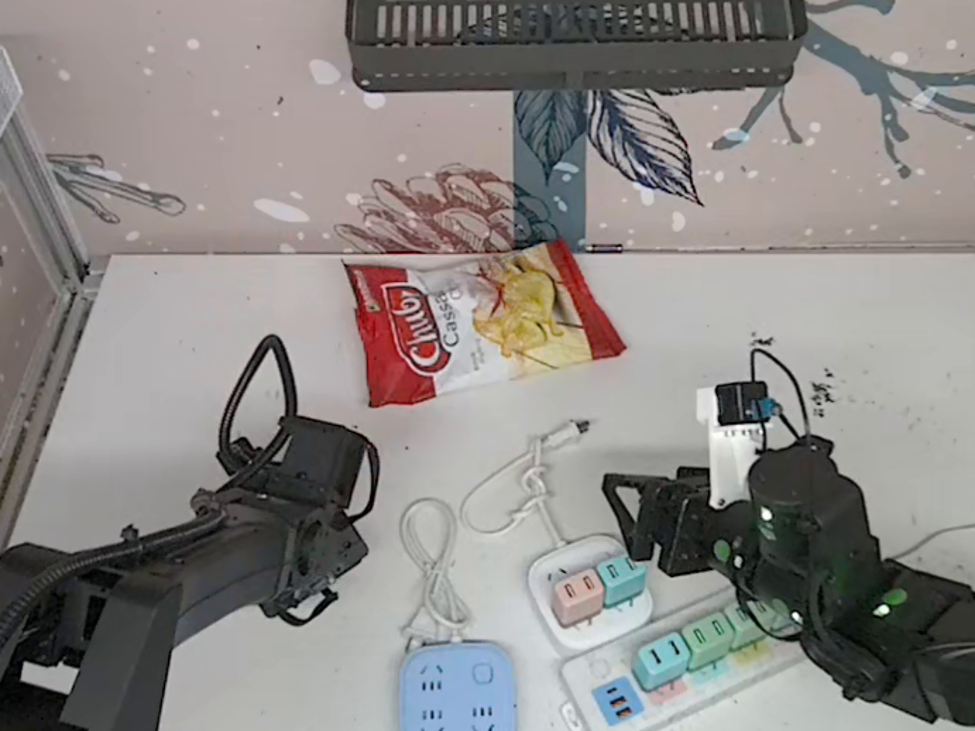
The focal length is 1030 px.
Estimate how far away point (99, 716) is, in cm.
47.3
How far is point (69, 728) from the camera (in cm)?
47.3
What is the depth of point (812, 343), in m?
1.153
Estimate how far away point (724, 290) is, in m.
1.212
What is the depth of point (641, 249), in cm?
126.5
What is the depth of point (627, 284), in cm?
121.8
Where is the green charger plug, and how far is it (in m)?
(703, 642), 0.849 m
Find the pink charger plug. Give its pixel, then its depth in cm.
(576, 601), 87.5 cm
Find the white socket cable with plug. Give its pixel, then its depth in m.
(573, 429), 1.046 m
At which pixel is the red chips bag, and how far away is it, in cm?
(426, 328), 109.8 cm
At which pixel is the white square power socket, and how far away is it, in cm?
(610, 627), 90.3 cm
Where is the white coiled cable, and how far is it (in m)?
(429, 528), 1.001 m
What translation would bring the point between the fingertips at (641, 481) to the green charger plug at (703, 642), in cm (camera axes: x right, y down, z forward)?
5.2, 13.4, 0.3
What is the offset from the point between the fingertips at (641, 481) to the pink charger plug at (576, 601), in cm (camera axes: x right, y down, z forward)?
-5.2, 10.6, 2.9
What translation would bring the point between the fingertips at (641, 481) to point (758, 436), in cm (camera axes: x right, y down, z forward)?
7.0, -4.7, -10.8
